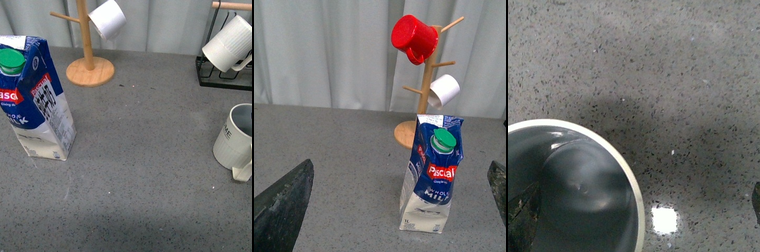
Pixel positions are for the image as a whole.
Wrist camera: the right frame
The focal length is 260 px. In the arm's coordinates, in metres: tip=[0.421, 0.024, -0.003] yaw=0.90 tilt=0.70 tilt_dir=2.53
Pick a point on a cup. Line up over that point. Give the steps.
Cup: at (581, 187)
Spot straight below the gripper: (641, 188)
Error right in the image: about -0.042 m
Error up in the image: about -0.004 m
Image right, in the arm's axes = (cos(yaw), sin(yaw)) = (cos(0.90), sin(0.90)) = (0.622, 0.783)
Image up, in the arm's axes = (-sin(yaw), cos(yaw)) = (-0.783, 0.622)
Move = error right * image right + error up * image up = -0.042 * (0.622, 0.783) + (-0.004) * (-0.783, 0.622) = (-0.023, -0.035) m
Goal = tip + move = (0.421, 0.024) + (-0.023, -0.035) = (0.398, -0.011) m
Length of the move = sqrt((-0.023)^2 + (-0.035)^2) = 0.042 m
Lined up before the move (within 0.02 m)? 0.042 >= 0.02, so no
